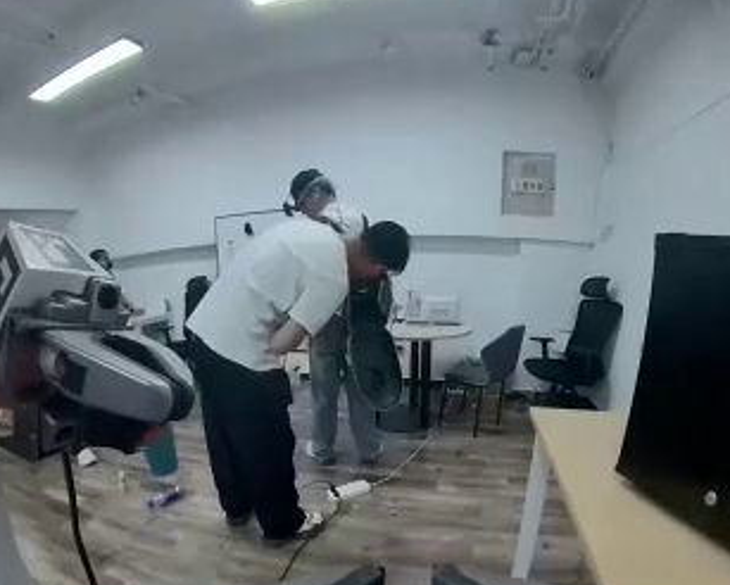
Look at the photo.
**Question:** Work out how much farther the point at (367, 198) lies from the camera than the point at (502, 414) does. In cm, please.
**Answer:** 70 cm behind.

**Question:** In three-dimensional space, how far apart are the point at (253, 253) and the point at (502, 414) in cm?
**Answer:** 233 cm

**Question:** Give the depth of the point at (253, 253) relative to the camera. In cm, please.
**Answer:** Somewhere near 123 cm.

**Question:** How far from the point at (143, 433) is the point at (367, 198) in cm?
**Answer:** It's about 327 cm.

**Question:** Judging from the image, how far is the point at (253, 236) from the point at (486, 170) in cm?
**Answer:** ~219 cm

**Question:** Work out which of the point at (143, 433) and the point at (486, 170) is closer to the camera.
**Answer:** The point at (143, 433) sits closer.

